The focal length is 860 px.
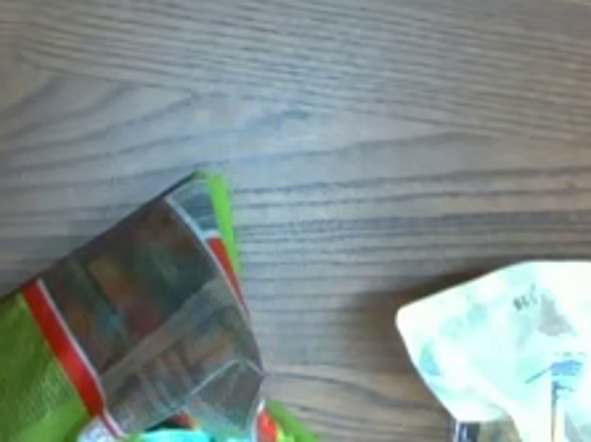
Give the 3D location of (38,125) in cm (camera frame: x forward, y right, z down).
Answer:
(38.0, -11.7, -4.3)

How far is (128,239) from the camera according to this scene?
370 mm

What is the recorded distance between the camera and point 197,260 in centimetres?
34.6

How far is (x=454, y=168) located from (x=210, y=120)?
0.122m

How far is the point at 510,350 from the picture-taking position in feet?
1.261

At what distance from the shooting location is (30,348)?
34.7cm

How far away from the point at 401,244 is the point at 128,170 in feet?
0.443

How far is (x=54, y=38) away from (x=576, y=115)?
10.21 inches

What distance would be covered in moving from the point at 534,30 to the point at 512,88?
32 mm

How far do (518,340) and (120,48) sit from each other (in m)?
0.218

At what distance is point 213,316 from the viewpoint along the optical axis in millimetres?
329

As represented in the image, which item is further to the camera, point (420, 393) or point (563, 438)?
point (420, 393)

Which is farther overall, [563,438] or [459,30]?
[459,30]

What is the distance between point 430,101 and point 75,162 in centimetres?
17.3

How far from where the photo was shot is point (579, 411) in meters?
0.409

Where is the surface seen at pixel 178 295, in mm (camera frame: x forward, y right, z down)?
(341, -47, 29)

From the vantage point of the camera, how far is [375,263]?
0.420 metres

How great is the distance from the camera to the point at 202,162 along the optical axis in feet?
1.307

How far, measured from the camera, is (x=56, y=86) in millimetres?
381

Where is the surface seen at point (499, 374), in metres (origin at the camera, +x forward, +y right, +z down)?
(0.384, 0.085, 0.065)
